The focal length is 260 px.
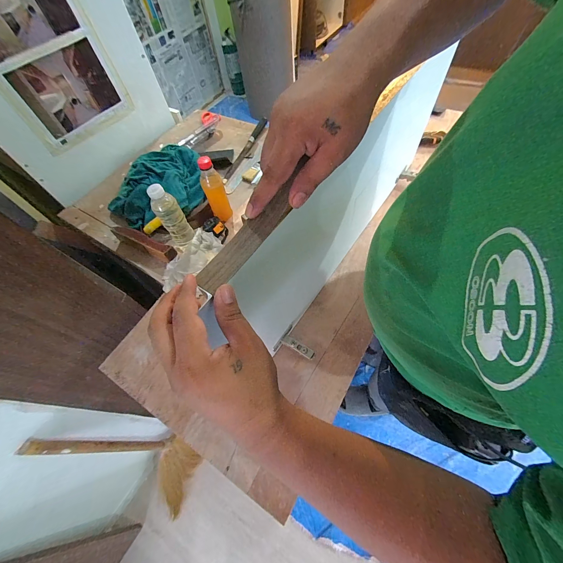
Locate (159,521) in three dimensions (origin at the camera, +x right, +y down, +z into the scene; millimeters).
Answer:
(-465, 916, 993)

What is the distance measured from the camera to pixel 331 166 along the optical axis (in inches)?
9.34

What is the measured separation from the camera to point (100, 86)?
794mm

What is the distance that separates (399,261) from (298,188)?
0.13m

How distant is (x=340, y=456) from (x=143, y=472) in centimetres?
121.7

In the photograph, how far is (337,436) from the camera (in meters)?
0.23

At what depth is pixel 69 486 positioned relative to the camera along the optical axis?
0.76m

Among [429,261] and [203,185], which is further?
[203,185]

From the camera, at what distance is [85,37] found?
28.61 inches

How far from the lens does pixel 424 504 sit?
7.79 inches

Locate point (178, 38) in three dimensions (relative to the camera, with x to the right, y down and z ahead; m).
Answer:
(-0.818, -1.927, 2.066)

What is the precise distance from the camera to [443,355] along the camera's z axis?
0.26 m

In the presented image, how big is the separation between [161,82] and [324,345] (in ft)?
8.36

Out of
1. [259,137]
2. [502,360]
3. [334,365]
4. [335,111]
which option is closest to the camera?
[502,360]

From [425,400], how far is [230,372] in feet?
1.21

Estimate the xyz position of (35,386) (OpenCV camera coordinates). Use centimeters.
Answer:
(-49.6, 21.2, 52.6)

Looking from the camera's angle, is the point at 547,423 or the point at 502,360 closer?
the point at 547,423

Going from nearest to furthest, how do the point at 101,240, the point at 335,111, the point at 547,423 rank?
the point at 547,423, the point at 335,111, the point at 101,240

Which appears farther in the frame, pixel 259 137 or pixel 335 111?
pixel 259 137

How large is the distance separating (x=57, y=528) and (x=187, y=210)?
1.02 meters

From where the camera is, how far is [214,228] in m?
0.66

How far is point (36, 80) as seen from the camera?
684 mm

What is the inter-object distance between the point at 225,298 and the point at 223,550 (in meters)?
1.20
